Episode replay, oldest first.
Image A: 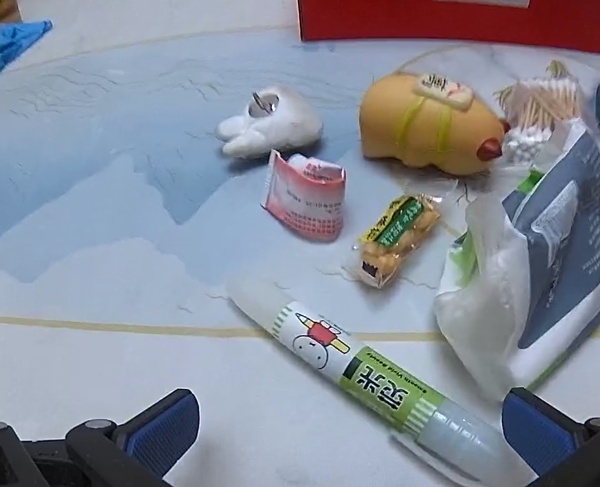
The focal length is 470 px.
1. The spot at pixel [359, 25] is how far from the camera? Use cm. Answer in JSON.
{"value_cm": 34.6}
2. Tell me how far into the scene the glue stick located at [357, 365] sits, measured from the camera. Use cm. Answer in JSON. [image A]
{"value_cm": 16.7}
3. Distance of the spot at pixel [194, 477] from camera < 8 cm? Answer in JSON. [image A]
{"value": false}
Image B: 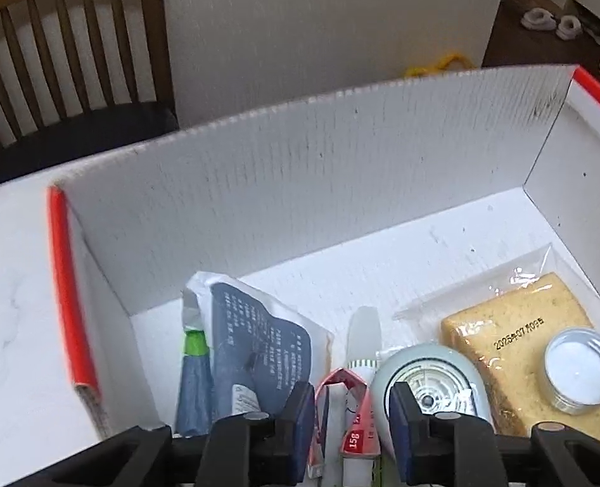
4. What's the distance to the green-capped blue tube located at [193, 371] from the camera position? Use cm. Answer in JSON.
{"value_cm": 18.1}
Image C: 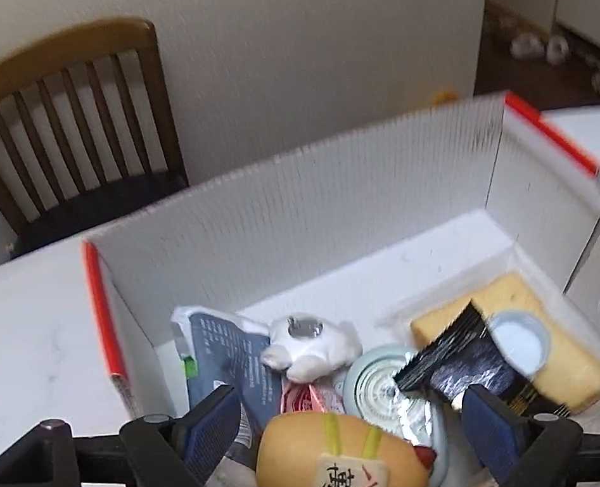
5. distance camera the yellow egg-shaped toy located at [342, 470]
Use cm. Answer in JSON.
{"value_cm": 17.2}
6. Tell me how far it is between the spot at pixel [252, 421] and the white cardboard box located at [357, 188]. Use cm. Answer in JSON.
{"value_cm": 15.5}
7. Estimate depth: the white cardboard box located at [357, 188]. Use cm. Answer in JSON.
{"value_cm": 29.3}
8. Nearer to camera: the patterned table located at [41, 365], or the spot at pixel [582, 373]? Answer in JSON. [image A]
{"value": "spot at pixel [582, 373]"}
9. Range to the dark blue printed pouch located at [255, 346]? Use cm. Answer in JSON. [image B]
{"value_cm": 18.3}
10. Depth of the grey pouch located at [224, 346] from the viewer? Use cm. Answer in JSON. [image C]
{"value_cm": 23.3}
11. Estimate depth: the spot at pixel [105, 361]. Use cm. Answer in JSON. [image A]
{"value_cm": 19.7}
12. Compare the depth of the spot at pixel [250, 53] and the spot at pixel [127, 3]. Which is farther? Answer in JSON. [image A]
{"value": "spot at pixel [127, 3]"}
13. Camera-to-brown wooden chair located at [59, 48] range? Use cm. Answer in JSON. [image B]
{"value_cm": 78.7}
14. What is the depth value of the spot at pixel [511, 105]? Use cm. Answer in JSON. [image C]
{"value_cm": 28.7}
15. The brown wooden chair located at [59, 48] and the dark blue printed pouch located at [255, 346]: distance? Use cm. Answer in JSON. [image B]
{"value_cm": 87.1}
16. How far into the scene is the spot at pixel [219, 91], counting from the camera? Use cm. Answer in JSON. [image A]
{"value_cm": 32.3}
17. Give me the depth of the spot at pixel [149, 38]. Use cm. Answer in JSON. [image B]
{"value_cm": 80.1}
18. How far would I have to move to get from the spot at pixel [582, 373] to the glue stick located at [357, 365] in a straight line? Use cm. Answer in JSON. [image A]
{"value_cm": 9.8}
